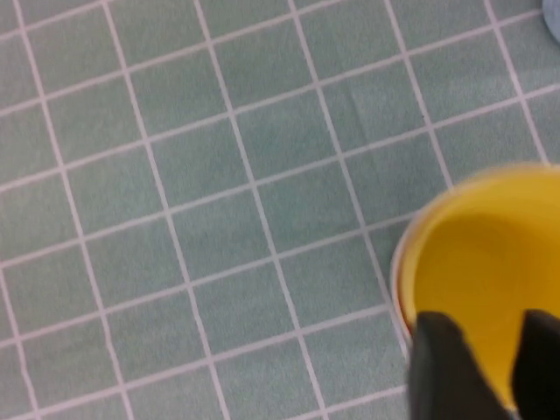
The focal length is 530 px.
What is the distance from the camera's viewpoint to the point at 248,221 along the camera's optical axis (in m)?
0.29

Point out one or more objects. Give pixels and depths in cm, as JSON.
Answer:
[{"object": "yellow cup", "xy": [490, 254], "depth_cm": 25.2}]

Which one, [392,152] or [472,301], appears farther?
[392,152]

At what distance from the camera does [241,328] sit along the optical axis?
0.28 m

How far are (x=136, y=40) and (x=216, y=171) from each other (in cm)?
9.1

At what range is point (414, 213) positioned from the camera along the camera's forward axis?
28.1 cm

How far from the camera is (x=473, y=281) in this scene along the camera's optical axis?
25.6cm

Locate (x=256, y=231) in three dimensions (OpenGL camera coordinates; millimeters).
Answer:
(-14, -8, -287)

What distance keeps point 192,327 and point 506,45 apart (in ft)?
0.74

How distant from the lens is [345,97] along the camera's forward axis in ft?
0.96

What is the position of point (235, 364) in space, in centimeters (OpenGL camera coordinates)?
(-2.4, -7.7, -27.9)

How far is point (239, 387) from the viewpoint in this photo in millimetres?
277

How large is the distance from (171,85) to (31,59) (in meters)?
0.09

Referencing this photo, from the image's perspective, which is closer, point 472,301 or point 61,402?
point 472,301

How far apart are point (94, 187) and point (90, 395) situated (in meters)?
0.11

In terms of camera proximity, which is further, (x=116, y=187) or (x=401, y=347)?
(x=116, y=187)

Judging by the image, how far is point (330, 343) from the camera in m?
0.28

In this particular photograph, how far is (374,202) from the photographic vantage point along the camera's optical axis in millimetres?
283
